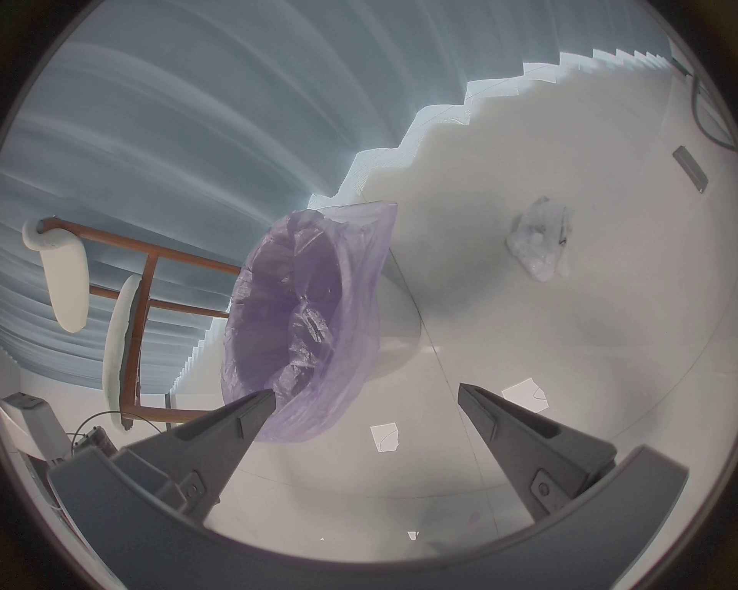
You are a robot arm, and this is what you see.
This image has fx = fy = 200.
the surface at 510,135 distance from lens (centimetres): 30.3
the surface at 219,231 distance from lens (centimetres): 49.7
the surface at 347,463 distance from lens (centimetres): 36.1
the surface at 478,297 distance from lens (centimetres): 30.4
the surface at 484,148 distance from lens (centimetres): 33.5
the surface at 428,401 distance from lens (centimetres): 31.0
